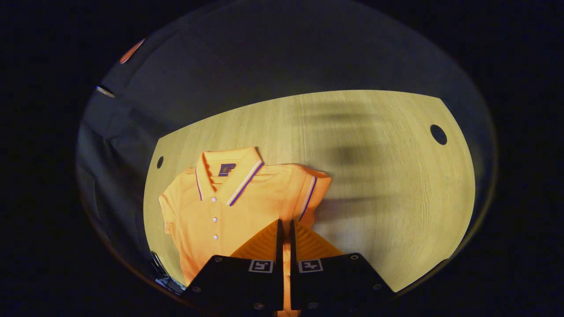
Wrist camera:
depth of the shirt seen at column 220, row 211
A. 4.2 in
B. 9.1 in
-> B. 9.1 in
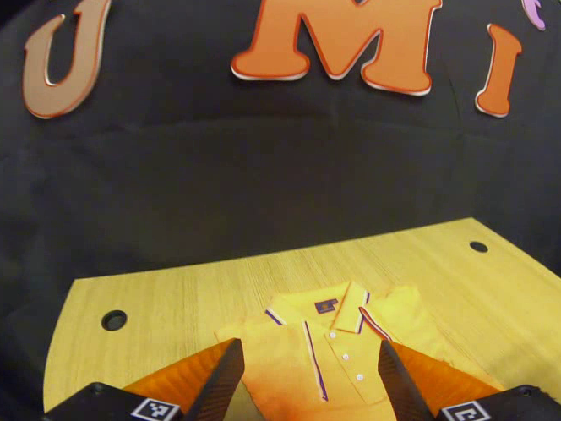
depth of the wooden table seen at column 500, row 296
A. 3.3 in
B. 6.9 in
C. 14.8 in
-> C. 14.8 in
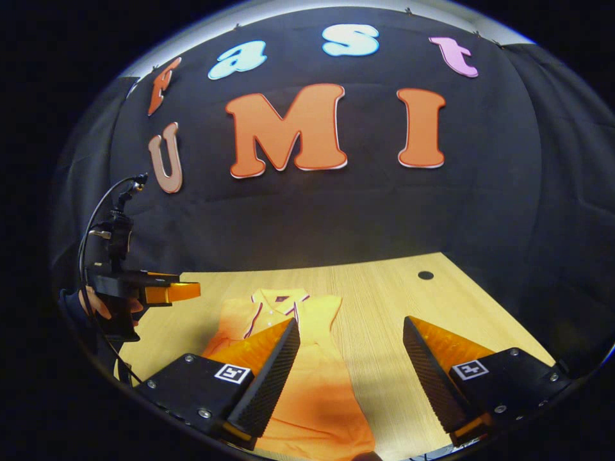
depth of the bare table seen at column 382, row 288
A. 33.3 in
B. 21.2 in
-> B. 21.2 in
